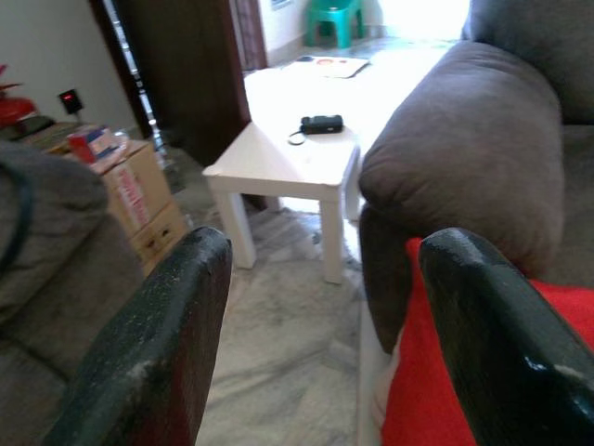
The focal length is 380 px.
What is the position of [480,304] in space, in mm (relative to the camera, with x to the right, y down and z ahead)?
(34, 15, 69)

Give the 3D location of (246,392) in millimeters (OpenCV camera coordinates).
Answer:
(-114, 388, 847)

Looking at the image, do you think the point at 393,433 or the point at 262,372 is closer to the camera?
the point at 393,433

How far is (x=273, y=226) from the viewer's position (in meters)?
1.270

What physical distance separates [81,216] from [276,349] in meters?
0.557

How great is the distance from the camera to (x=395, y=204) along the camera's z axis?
489 mm

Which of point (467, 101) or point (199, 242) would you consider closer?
point (199, 242)

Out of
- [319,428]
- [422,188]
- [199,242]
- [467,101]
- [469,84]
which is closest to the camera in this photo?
[199,242]

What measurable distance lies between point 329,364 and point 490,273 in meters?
0.870

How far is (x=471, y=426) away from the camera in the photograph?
3.00 inches

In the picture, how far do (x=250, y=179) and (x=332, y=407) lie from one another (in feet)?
1.780

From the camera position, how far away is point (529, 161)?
0.502 metres

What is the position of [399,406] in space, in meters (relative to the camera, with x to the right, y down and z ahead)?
(0.133, 0.239, 0.480)

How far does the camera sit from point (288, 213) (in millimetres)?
1316

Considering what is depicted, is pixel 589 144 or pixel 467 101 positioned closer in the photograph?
pixel 467 101

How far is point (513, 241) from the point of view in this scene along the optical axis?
1.467ft

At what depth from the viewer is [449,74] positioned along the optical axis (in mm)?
702

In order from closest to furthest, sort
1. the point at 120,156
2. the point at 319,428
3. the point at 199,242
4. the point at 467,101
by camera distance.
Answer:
the point at 199,242 < the point at 467,101 < the point at 319,428 < the point at 120,156

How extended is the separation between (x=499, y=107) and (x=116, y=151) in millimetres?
798

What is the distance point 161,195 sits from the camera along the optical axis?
38.88 inches

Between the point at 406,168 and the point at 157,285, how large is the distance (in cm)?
44.9

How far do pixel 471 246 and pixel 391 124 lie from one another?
1.719 ft

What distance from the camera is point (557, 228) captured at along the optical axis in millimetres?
478
